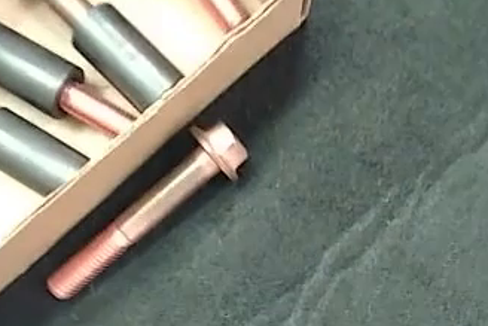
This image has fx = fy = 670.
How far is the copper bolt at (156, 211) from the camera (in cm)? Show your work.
True size ≈ 6.0 cm
Edges: (86, 285), (232, 134)
Size in pixels = sqrt((232 - 86)^2 + (285 - 134)^2) = 210 px
Depth = focal length * true size / size in pixels = 670 * 6.0 / 210 = 19.1 cm
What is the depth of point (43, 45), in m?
0.192
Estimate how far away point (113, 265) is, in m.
0.194
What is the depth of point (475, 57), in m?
0.183
